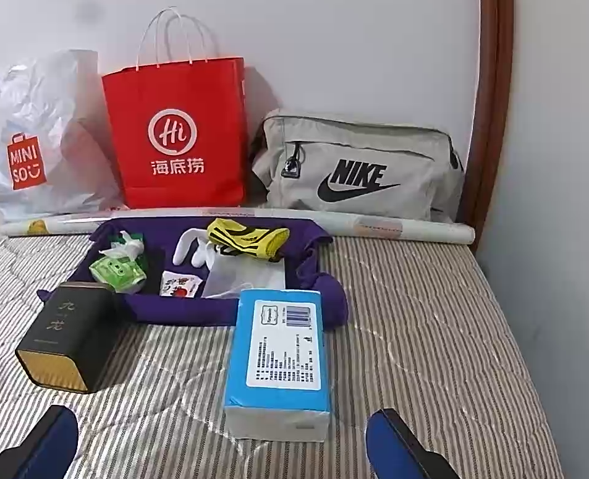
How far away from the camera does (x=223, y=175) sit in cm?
66.1

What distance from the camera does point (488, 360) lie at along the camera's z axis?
42.4cm

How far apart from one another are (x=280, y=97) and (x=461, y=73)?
38.4 centimetres

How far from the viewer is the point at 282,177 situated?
25.45 inches

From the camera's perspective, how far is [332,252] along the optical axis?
1.965ft

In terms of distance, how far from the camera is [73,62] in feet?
1.765

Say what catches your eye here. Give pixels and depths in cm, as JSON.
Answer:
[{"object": "purple cloth", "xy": [189, 311], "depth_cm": 42.1}, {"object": "blue tissue pack", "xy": [279, 360], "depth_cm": 32.7}, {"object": "green wipes pack", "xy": [119, 272], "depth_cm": 46.3}, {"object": "dark tin", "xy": [65, 337], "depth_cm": 32.3}]

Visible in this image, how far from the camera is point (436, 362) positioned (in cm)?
41.5

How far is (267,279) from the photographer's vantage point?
0.463 meters

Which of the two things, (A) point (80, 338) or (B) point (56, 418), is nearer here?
(B) point (56, 418)

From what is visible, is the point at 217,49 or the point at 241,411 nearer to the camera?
the point at 241,411

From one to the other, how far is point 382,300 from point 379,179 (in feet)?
0.717

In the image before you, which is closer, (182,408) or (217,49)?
(182,408)

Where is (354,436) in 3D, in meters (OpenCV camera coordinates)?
(0.064, 0.183, 0.325)

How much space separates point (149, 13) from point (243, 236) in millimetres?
484

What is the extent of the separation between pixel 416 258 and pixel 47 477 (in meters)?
0.595

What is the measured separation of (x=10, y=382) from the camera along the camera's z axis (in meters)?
0.329

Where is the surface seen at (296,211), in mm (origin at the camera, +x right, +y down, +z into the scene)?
(5, -46, 629)
